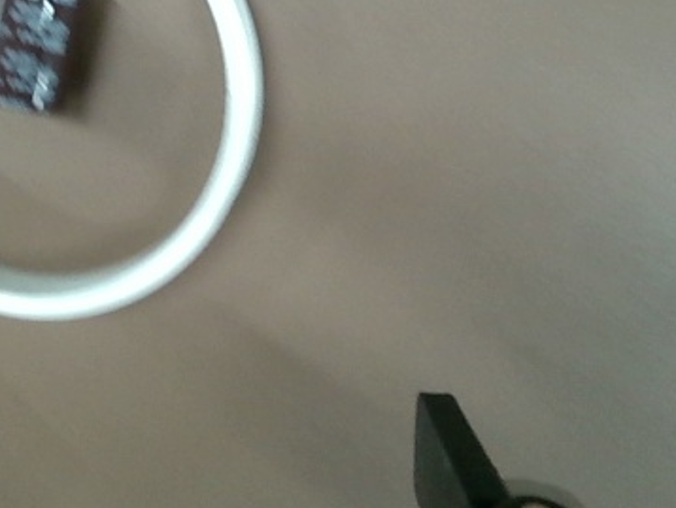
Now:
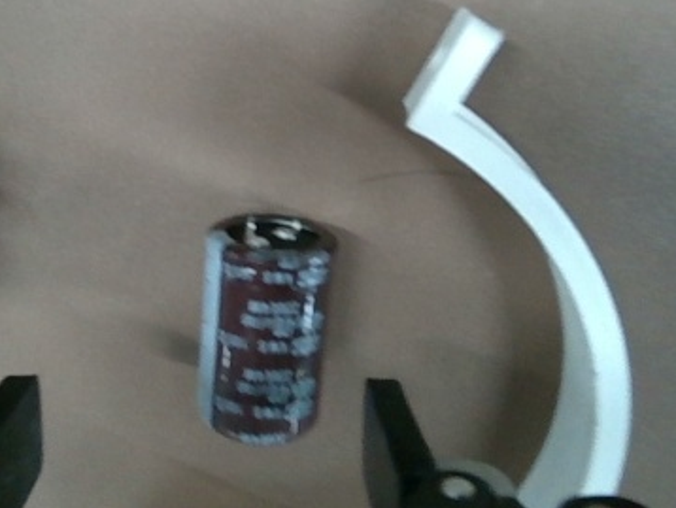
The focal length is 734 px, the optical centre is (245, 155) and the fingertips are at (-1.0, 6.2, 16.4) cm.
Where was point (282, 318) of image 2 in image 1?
[37, 17]
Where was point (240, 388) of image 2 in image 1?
[1, 61]
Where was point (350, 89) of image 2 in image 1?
out of view
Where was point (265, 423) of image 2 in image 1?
[15, 93]
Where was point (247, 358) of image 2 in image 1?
[9, 41]
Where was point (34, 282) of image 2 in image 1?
out of view
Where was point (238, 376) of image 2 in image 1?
[1, 52]
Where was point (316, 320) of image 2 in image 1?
[64, 31]
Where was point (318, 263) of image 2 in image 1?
out of view
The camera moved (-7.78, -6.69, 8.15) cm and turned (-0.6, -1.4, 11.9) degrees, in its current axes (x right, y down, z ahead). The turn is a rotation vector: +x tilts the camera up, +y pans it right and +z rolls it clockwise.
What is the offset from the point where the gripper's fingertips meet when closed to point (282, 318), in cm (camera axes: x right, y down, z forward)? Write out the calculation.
Same point in image 1: (37, 17)
Lens distortion: small
Without the rotation = (37, 17) rotated by (0.6, 1.4, -11.9) degrees = (31, 54)
Shift in y = 54 - 318 = -264 px
Pixels from centre = 54 - 155 = -101 px
Depth = (focal length · move down - pixels from centre · move ahead) / shift = (734 · (-6.69) - (-101) · 8.15) / (-264) = (-4910.46 - (-823.15)) / (-264) = -4087.31 / (-264) = 15.5 cm
Right of the camera = (x - centre x) · depth / focal length = (282 - 245) · 15.5 / 734 = 0.8 cm
Down from the camera = (y - centre y) · depth / focal length = (318 - 155) · 15.5 / 734 = 3.4 cm
Offset = (right, down, depth) - fingertips = (0.8, 3.4, 15.5) - (-1.0, 6.2, 16.4) = (1.8, -2.8, -0.9) cm
Would the fingertips close on that exact spot? no
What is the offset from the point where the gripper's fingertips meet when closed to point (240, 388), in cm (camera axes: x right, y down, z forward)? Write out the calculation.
Same point in image 1: (1, 61)
Lens distortion: small
Without the rotation = (1, 61) rotated by (0.6, 1.4, -11.9) degrees = (6, 104)
Shift in y = 104 - 388 = -284 px
Pixels from centre = 104 - 155 = -51 px
Depth = (focal length · move down - pixels from centre · move ahead) / shift = (734 · (-6.69) - (-51) · 8.15) / (-284) = (-4910.46 - (-415.65)) / (-284) = -4494.81 / (-284) = 15.8 cm
Right of the camera = (x - centre x) · depth / focal length = (240 - 245) · 15.8 / 734 = -0.1 cm
Down from the camera = (y - centre y) · depth / focal length = (388 - 155) · 15.8 / 734 = 5.0 cm
Offset = (right, down, depth) - fingertips = (-0.1, 5.0, 15.8) - (-1.0, 6.2, 16.4) = (0.9, -1.2, -0.6) cm
Would the fingertips close on that exact spot? maybe
